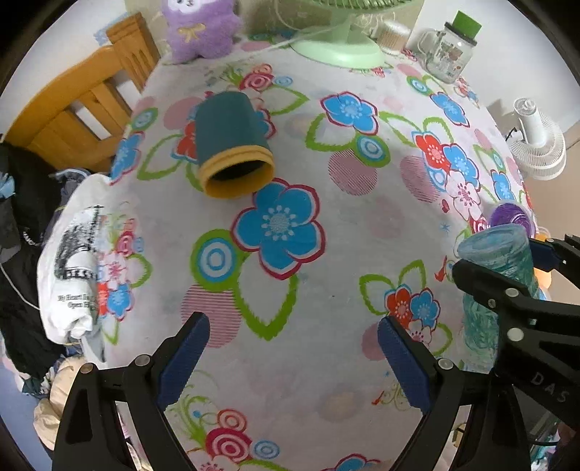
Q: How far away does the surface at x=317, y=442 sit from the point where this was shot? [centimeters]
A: ~16.3 centimeters
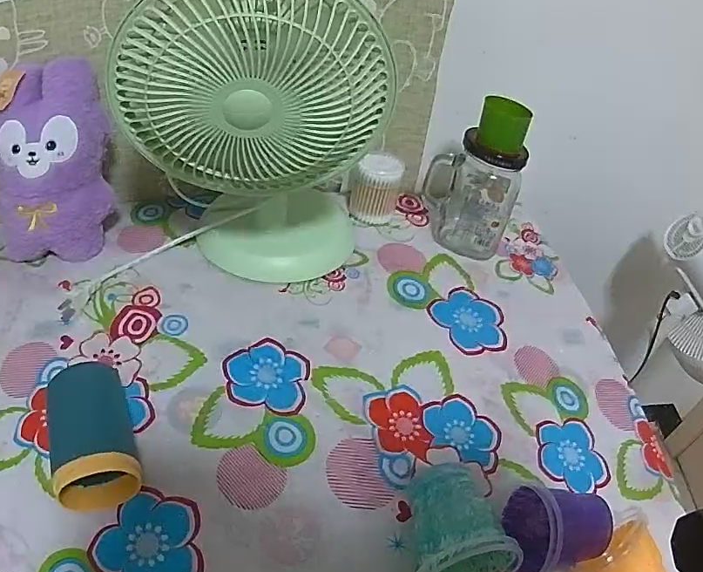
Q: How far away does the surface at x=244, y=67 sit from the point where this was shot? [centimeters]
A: ~35.2 centimeters
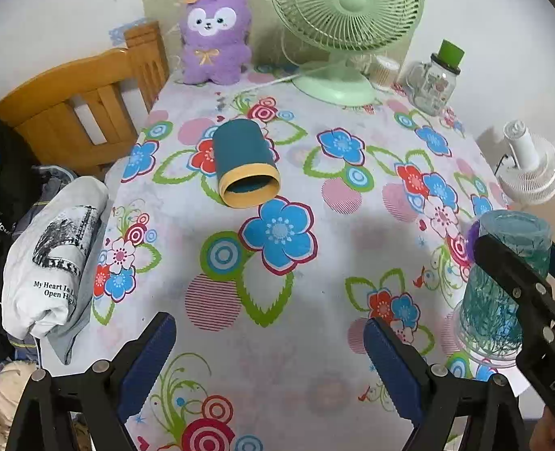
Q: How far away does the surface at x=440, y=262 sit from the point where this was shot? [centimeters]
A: ~27.5 centimeters
